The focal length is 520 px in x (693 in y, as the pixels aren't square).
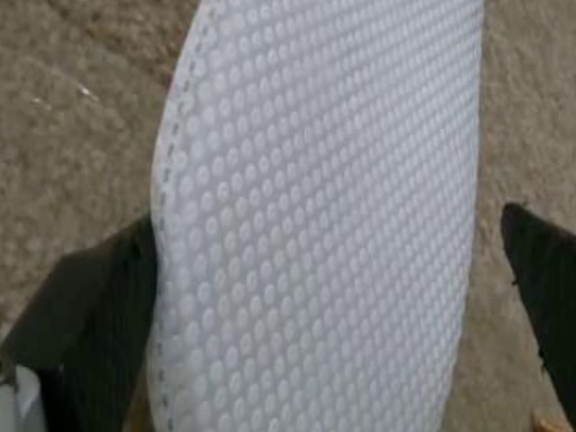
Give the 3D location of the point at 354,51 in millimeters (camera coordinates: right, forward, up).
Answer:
(21, 162, 38)

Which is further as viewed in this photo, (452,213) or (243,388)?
(452,213)

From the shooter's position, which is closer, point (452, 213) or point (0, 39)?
point (0, 39)

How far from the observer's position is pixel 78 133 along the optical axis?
4.81 inches

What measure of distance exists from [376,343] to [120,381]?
0.077 meters

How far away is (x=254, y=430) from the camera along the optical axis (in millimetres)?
126

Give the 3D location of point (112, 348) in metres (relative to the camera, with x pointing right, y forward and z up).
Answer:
(-0.033, 0.097, -0.019)

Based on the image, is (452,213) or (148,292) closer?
(148,292)

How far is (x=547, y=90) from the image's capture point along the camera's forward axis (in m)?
0.229

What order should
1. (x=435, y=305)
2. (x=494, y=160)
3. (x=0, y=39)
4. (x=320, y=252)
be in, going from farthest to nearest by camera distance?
(x=494, y=160), (x=435, y=305), (x=320, y=252), (x=0, y=39)

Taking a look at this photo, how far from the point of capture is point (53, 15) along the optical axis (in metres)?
0.124

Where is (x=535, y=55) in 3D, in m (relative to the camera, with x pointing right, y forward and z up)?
(0.110, 0.229, 0.053)

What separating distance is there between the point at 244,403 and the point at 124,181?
5.0 cm

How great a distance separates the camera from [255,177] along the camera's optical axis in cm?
13.6

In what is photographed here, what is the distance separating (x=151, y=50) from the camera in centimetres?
13.6

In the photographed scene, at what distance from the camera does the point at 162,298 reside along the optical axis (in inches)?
4.81

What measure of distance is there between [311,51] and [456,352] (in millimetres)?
87

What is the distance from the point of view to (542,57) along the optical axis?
232 mm

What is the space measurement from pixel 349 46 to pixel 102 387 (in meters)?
0.106

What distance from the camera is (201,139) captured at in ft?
0.428

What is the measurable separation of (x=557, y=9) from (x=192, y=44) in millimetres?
193

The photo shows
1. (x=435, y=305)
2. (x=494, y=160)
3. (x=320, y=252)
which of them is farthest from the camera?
(x=494, y=160)
